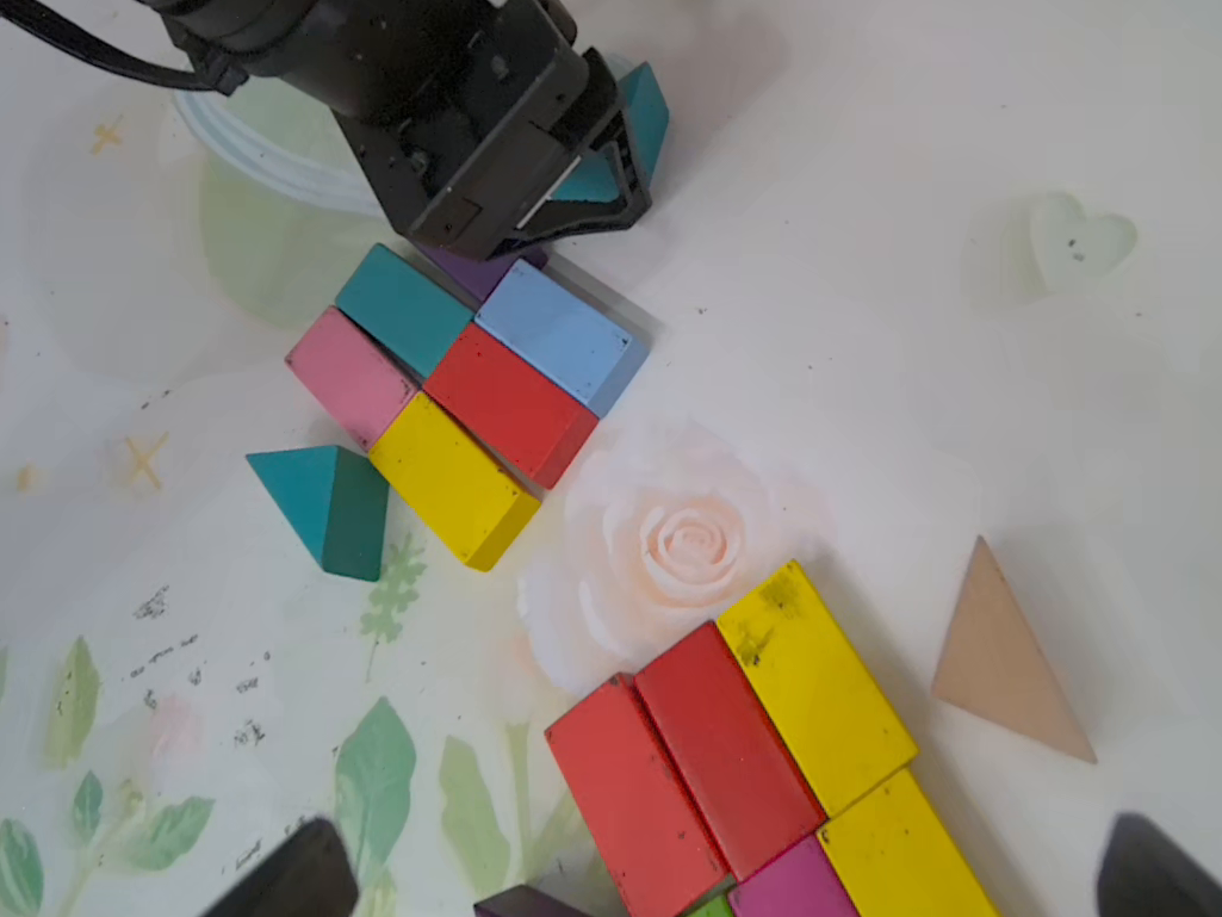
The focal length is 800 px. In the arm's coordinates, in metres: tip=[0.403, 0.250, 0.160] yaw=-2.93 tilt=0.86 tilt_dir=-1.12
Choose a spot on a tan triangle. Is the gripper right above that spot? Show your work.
Tan triangle: at (992, 677)
Going straight down, the gripper lands at: (855, 784)
Error right in the picture ~ 0.037 m
Error up in the picture ~ 0.024 m
Picture right, in the arm's axes = (cos(yaw), sin(yaw)) = (cos(-2.93), sin(-2.93)) = (-0.978, -0.210)
Picture up, in the arm's axes = (-sin(yaw), cos(yaw)) = (0.210, -0.978)
Move = error right * picture right + error up * picture up = 0.037 * (-0.978, -0.210) + 0.024 * (0.210, -0.978) = (-0.031, -0.031) m
Target = tip + move = (0.403, 0.250) + (-0.031, -0.031) = (0.372, 0.219) m
Distance to move = sqrt((-0.031)**2 + (-0.031)**2) = 0.044 m
Lined up (within 0.02 m)? 0.044 >= 0.02, so no
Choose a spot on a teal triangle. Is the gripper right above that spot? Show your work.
Teal triangle: at (301, 474)
Going straight down, the gripper lands at: (855, 784)
Error right in the picture ~ -0.183 m
Error up in the picture ~ 0.087 m
Picture right, in the arm's axes = (cos(yaw), sin(yaw)) = (cos(-2.93), sin(-2.93)) = (-0.978, -0.210)
Picture up, in the arm's axes = (-sin(yaw), cos(yaw)) = (0.210, -0.978)
Move = error right * picture right + error up * picture up = -0.183 * (-0.978, -0.210) + 0.087 * (0.210, -0.978) = (0.197, -0.047) m
Target = tip + move = (0.403, 0.250) + (0.197, -0.047) = (0.600, 0.203) m
Distance to move = sqrt(0.197**2 + (-0.047)**2) = 0.203 m
Lined up (within 0.02 m)? 0.203 >= 0.02, so no
